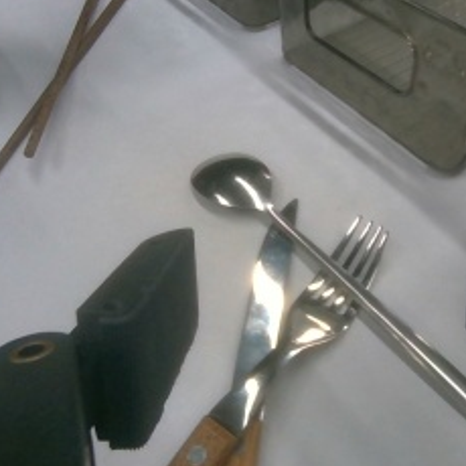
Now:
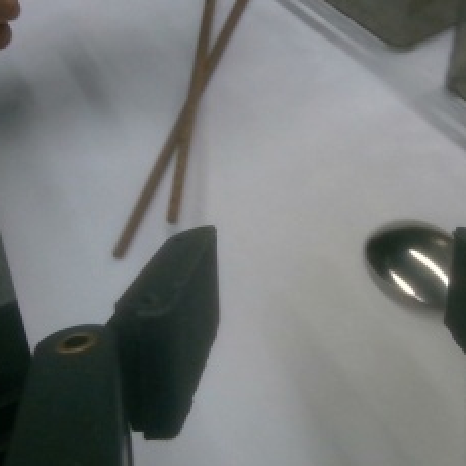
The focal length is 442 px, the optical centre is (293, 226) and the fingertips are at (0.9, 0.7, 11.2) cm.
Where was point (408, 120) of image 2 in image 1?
[248, 82]
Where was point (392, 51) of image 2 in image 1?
[246, 31]
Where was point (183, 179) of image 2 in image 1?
[44, 126]
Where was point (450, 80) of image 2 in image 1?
[285, 51]
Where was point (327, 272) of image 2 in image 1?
[159, 192]
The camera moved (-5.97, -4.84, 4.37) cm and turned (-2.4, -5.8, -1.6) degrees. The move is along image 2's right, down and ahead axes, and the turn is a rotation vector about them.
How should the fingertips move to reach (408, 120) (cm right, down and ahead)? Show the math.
Same point in image 1: (248, 82)
Lens distortion: small
With the camera's turn undone = (248, 82) rotated by (2.4, 5.8, 1.6) degrees = (297, 61)
Shift in x = 297 - 408 = -111 px
Pixels from centre = 297 - 293 = 4 px
Depth = (focal length * move right - pixels from centre * move ahead) / shift = (442 * (-5.97) - 4 * 4.37) / (-111) = (-2638.74 - 17.48) / (-111) = -2656.22 / (-111) = 23.9 cm
Right of the camera = (x - centre x) * depth / focal length = (408 - 293) * 23.9 / 442 = 6.2 cm
Down from the camera = (y - centre y) * depth / focal length = (120 - 226) * 23.9 / 442 = -5.7 cm
From the fingertips = (right, down, depth) - fingertips = (6.2, -5.7, 23.9) - (0.9, 0.7, 11.2) = (5.3, -6.4, 12.7) cm
Between the fingers? no
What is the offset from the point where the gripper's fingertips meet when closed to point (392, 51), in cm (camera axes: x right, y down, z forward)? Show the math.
Same point in image 1: (246, 31)
Lens distortion: small
With the camera's turn undone = (246, 31) rotated by (2.4, 5.8, 1.6) degrees = (296, 9)
Shift in x = 296 - 392 = -96 px
Pixels from centre = 296 - 293 = 3 px
Depth = (focal length * move right - pixels from centre * move ahead) / shift = (442 * (-5.97) - 3 * 4.37) / (-96) = (-2638.74 - 13.11) / (-96) = -2651.85 / (-96) = 27.6 cm
Right of the camera = (x - centre x) * depth / focal length = (392 - 293) * 27.6 / 442 = 6.2 cm
Down from the camera = (y - centre y) * depth / focal length = (51 - 226) * 27.6 / 442 = -10.9 cm
From the fingertips = (right, down, depth) - fingertips = (6.2, -10.9, 27.6) - (0.9, 0.7, 11.2) = (5.3, -11.6, 16.4) cm
Between the fingers? no
